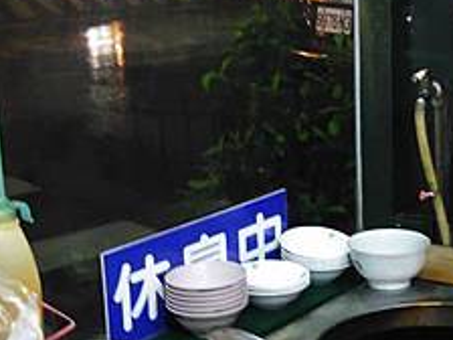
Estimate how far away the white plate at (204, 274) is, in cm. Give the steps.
Opposite edges: (163, 280), (245, 271)
True span ≈ 19.8 cm
Span in pixels = √((245 − 163)² + (280 − 271)²) = 82 px
Focal length ≈ 1010 px
Depth = focal length × true span ÷ span in pixels = 1010 × 19.8 ÷ 82 = 243.9 cm
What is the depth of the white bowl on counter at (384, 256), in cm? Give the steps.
Opposite edges: (348, 244), (430, 244)
True span ≈ 22.1 cm
Span in pixels = 430 − 348 = 82 px
Depth = focal length × true span ÷ span in pixels = 1010 × 22.1 ÷ 82 = 272.2 cm
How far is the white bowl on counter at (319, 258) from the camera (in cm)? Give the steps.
Opposite edges: (280, 253), (349, 253)
True span ≈ 19.2 cm
Span in pixels = 349 − 280 = 69 px
Depth = focal length × true span ÷ span in pixels = 1010 × 19.2 ÷ 69 = 281.0 cm
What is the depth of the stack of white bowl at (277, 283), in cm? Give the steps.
Opposite edges: (246, 281), (311, 281)
True span ≈ 16.8 cm
Span in pixels = 311 − 246 = 65 px
Depth = focal length × true span ÷ span in pixels = 1010 × 16.8 ÷ 65 = 261.0 cm
